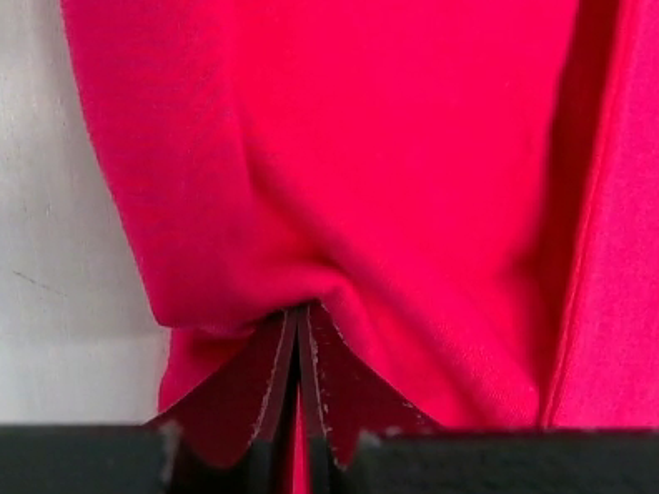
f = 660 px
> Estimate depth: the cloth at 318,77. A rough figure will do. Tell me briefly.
The z-distance from the camera to the cloth at 318,77 is 13 cm.
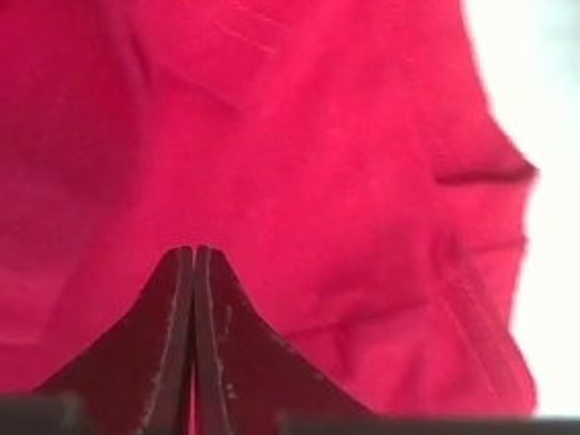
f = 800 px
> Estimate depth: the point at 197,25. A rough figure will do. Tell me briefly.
The z-distance from the camera to the point at 197,25 is 18 cm.
